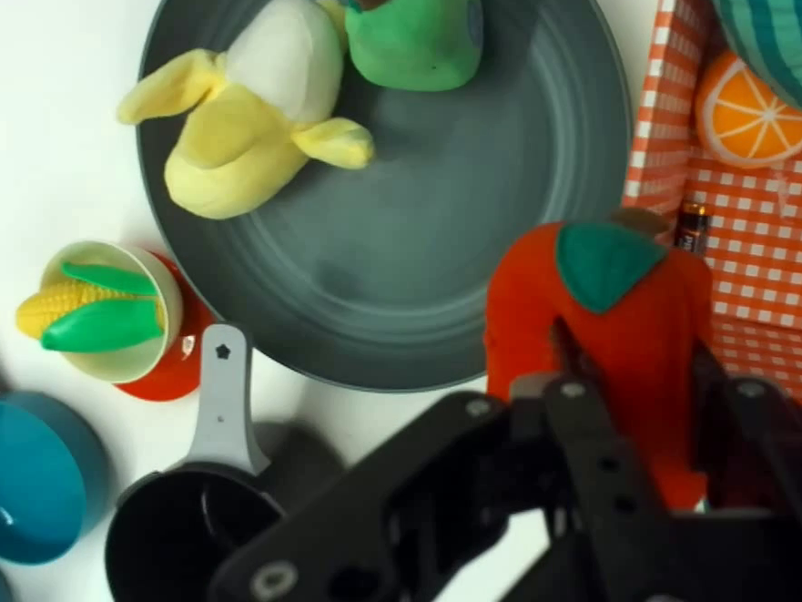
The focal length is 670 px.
Operator: Distance between the round plate @ (350,270) and the red plush @ (637,339) please
[m]
Robot: The distance is about 0.255 m.
Operator: width of the green leaf @ (112,325), in m?
Robot: 0.028 m, roughly.
Operator: hey which is further back, the round plate @ (350,270) or the blue pan @ (23,471)
Robot: the blue pan
